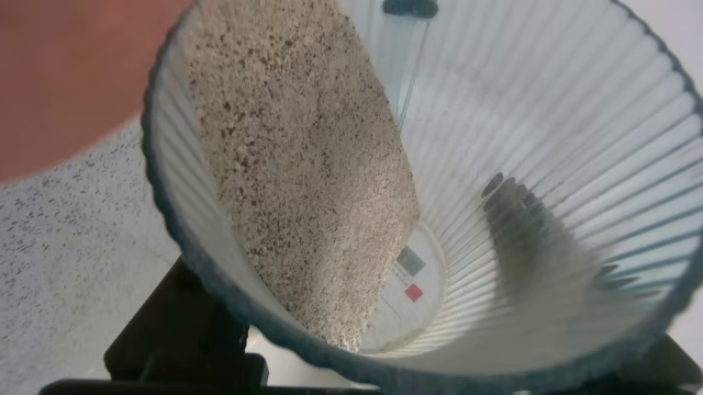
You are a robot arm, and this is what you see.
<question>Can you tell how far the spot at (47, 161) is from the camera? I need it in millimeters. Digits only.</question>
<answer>93</answer>
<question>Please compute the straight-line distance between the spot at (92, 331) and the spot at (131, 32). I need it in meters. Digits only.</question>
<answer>0.391</answer>
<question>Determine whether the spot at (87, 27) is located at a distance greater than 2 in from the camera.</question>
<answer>Yes.</answer>
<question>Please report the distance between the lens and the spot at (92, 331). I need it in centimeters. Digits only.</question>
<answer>38.1</answer>
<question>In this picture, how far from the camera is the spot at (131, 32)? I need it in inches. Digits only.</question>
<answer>4.4</answer>
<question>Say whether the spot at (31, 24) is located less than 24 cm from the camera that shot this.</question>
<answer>Yes.</answer>
